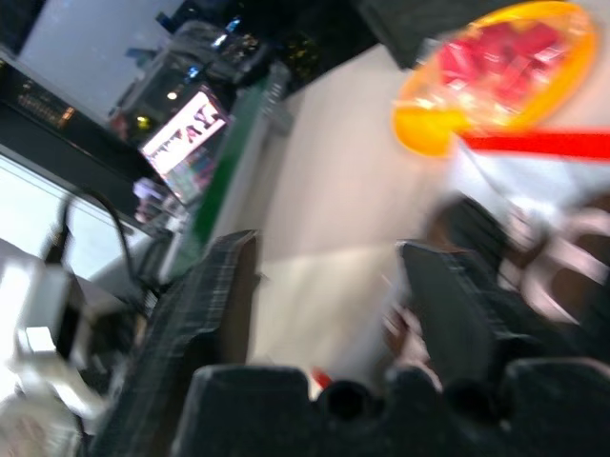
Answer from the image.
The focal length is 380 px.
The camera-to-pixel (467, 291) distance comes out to 7.6 cm.
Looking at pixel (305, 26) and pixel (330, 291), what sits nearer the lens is pixel (330, 291).
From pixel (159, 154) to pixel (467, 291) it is 89.4 cm.
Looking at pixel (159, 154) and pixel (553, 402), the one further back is pixel (159, 154).
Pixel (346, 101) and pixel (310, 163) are 11.6 cm apart.
